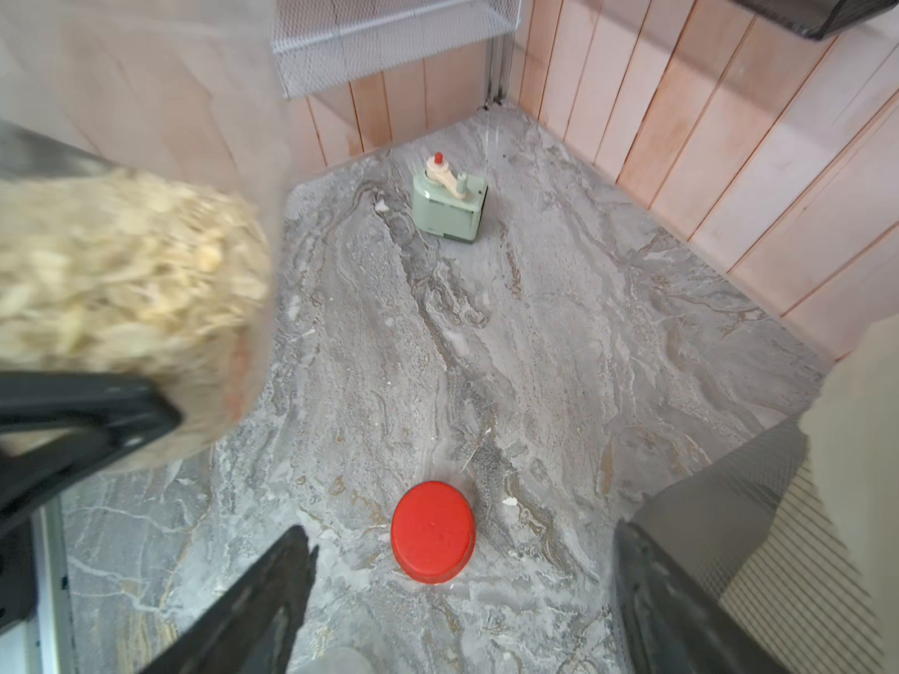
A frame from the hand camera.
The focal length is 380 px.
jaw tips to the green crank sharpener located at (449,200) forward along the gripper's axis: 39.2 cm.
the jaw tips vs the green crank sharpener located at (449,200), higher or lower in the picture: Lower.
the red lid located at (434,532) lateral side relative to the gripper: Left.
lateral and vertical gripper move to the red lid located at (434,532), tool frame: Left: 2.8 cm, down: 17.6 cm.
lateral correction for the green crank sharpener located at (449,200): Left.
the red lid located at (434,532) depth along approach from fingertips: 13.7 cm.
